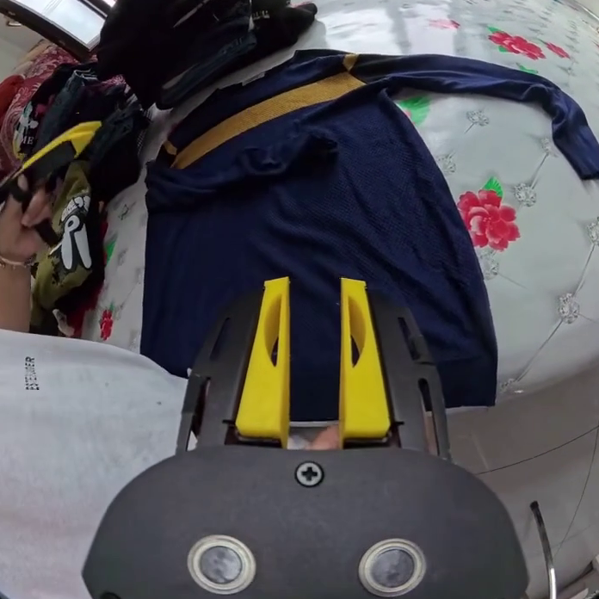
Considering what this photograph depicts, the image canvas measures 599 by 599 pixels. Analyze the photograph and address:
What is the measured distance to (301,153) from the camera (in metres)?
0.32

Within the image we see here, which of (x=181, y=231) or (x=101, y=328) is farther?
(x=101, y=328)

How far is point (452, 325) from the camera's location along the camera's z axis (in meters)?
0.22

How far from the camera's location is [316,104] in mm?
343

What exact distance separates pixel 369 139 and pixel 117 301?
2.042 ft

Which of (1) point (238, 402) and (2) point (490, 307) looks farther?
(2) point (490, 307)

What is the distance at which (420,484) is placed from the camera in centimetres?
4.1

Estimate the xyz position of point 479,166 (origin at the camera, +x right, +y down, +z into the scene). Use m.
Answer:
(0.233, -0.167, 0.228)

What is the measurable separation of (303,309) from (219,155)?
1.205ft

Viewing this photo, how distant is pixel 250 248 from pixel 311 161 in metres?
0.16

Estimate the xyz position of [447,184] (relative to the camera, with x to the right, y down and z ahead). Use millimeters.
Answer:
(182, -139, 242)

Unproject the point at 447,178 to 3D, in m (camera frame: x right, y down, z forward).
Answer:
(0.187, -0.149, 0.244)

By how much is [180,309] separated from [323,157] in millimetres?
332

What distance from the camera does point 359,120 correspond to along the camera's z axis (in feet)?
0.99

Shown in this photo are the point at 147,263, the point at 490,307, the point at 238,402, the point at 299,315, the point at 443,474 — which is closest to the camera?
the point at 443,474

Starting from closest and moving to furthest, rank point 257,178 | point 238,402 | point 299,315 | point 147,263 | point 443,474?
1. point 443,474
2. point 238,402
3. point 299,315
4. point 257,178
5. point 147,263

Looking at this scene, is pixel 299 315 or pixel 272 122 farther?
pixel 272 122

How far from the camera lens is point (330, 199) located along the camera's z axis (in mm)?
301

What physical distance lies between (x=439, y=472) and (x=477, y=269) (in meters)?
0.24

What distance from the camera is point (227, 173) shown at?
1.268 feet

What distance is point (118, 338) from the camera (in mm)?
460

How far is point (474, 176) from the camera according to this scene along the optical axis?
0.23 m

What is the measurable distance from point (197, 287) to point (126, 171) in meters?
0.53
